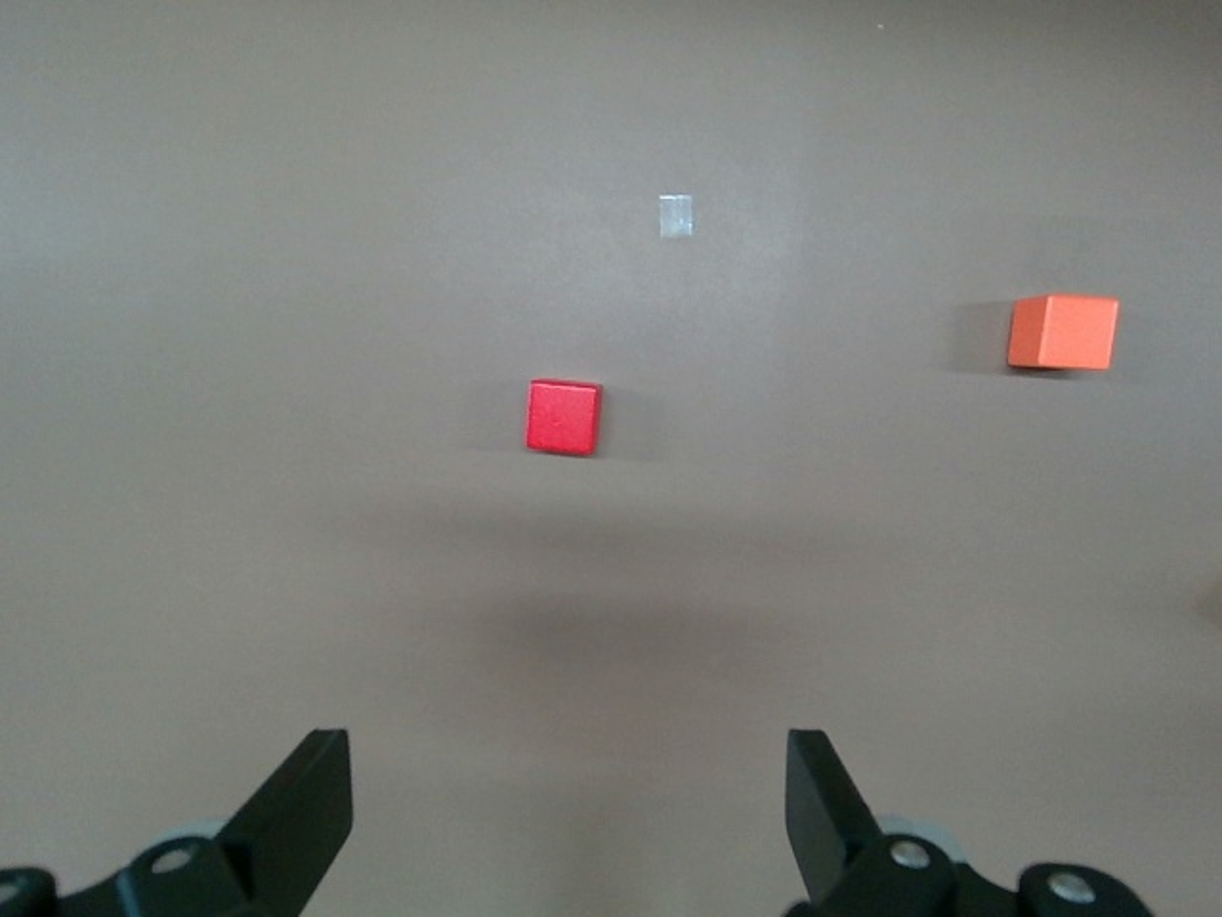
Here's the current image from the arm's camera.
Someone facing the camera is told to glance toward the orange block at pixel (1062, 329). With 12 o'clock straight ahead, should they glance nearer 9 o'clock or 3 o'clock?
9 o'clock

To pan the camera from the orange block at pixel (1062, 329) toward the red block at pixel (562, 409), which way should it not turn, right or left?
right

